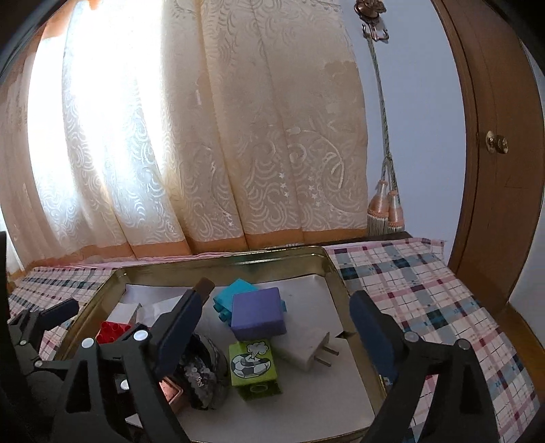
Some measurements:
**Question:** At what distance from the camera does the purple block appear?
**Answer:** Roughly 15.0 cm from the viewpoint.

**Question:** At what distance from the camera does the spot at pixel [380, 393] appear?
**Answer:** The spot at pixel [380, 393] sits about 8.4 cm away.

**Question:** Where in the image can you see a cream curtain?
**Answer:** [204, 136]

**Question:** Does the spot at pixel [188, 230] appear closer to the camera than the spot at pixel [293, 103] in this picture? Return a boolean.
**Answer:** false

